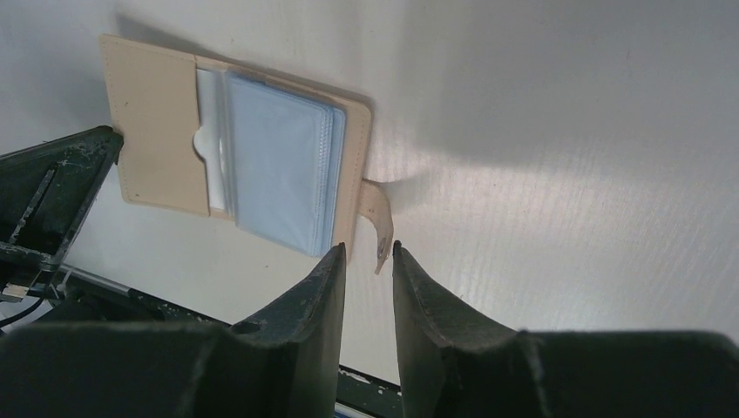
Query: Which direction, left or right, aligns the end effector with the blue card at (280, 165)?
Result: The blue card at (280, 165)? left.
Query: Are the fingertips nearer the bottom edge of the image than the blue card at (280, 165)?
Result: Yes.
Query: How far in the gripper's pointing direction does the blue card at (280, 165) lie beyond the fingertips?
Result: Approx. 6.9cm.
